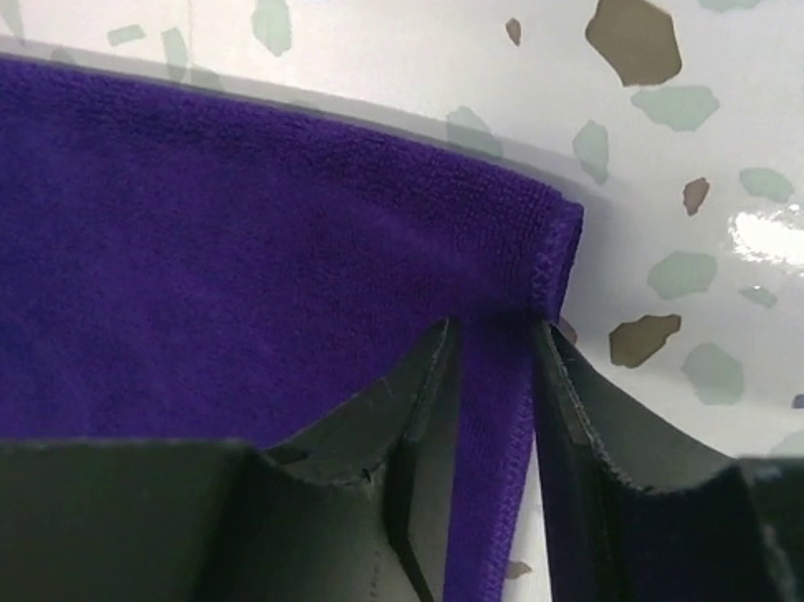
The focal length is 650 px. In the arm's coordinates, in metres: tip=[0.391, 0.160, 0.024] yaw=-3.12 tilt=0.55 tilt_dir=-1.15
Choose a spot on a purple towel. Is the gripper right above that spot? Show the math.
Purple towel: pixel (191, 263)
Spot straight below the gripper: (502, 316)
Error right in the image ≈ -0.086 m
Error up in the image ≈ 0.006 m
Image right, in the arm's axes = (cos(yaw), sin(yaw)) = (cos(-3.12), sin(-3.12)) = (-1.000, -0.022)
Image up, in the arm's axes = (-sin(yaw), cos(yaw)) = (0.022, -1.000)
Move = error right × image right + error up × image up = -0.086 × (-1.000, -0.022) + 0.006 × (0.022, -1.000) = (0.086, -0.004) m
Goal = tip + move = (0.391, 0.160) + (0.086, -0.004) = (0.477, 0.156) m
Length of the move = √(0.086² + (-0.004)²) = 0.086 m
Lined up (within 0.02 m)? 0.086 ≥ 0.02, so no
